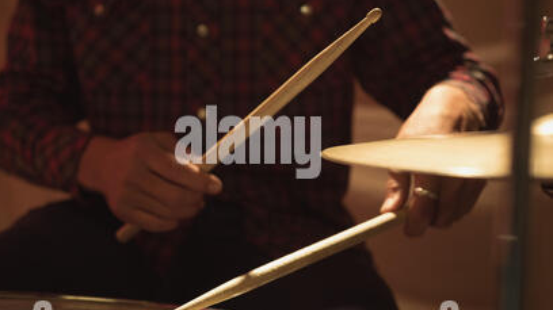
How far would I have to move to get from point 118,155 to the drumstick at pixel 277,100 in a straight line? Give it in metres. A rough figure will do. 0.3 m.
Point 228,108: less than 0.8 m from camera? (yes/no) No.
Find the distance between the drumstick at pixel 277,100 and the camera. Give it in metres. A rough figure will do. 1.6 m.
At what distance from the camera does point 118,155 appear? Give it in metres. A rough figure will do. 1.8 m.
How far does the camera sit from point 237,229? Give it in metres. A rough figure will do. 1.8 m.
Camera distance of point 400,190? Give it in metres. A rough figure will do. 1.6 m.
